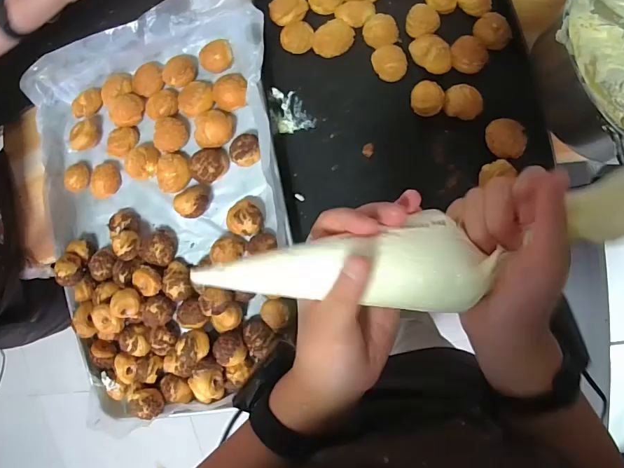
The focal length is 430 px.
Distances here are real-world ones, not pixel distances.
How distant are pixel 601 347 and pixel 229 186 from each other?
0.846 m

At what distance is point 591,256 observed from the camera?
79.2 cm

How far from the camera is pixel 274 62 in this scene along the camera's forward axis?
25.31 inches

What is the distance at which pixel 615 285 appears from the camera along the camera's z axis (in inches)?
29.74

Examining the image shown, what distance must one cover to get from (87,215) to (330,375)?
0.594 metres

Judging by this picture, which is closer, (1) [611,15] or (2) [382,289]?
(2) [382,289]

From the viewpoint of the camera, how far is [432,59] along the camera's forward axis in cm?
58.2

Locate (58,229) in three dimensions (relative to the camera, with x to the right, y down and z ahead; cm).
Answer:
(-44.0, -2.1, 65.6)

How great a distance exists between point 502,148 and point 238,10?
0.448 metres

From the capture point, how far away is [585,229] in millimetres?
222

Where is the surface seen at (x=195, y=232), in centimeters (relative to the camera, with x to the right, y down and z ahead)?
(-18.3, -0.4, 66.4)

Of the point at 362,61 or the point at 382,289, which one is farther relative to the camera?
the point at 362,61

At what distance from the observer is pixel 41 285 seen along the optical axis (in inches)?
30.31

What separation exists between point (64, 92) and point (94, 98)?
2.97 inches

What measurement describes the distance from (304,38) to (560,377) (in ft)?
1.865

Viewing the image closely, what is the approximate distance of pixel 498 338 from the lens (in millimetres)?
256

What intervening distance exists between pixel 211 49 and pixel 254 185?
231mm

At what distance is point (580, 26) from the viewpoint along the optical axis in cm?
49.9

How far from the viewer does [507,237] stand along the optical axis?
246 millimetres

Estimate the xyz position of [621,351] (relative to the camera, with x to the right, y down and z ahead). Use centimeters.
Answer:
(71.3, 25.0, 77.7)
